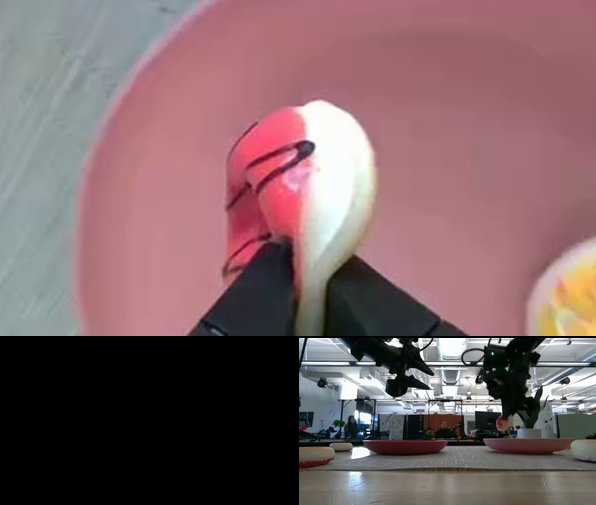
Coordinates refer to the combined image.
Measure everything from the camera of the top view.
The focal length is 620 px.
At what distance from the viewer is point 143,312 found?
0.19m

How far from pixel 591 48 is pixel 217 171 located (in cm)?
10.2

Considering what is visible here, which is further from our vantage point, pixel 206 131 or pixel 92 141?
pixel 92 141

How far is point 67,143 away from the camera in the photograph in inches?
8.14

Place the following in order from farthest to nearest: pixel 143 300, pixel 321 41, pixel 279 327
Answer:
pixel 143 300, pixel 321 41, pixel 279 327

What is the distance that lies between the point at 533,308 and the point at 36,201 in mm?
166

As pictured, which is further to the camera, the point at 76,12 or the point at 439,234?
the point at 76,12

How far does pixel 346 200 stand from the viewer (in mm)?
94

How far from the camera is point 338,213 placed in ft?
0.31

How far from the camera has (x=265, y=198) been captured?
102 millimetres

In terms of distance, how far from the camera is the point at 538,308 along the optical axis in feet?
0.53

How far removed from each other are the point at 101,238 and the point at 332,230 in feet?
0.35

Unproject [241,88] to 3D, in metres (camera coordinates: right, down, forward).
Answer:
(-0.016, -0.022, 0.169)

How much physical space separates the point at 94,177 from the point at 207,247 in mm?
42

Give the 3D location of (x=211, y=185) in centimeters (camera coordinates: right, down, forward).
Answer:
(-2.6, 0.5, 18.3)

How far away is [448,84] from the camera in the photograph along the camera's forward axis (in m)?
0.16

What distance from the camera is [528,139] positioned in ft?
0.53

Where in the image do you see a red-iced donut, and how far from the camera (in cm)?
[297, 185], 9.7 cm
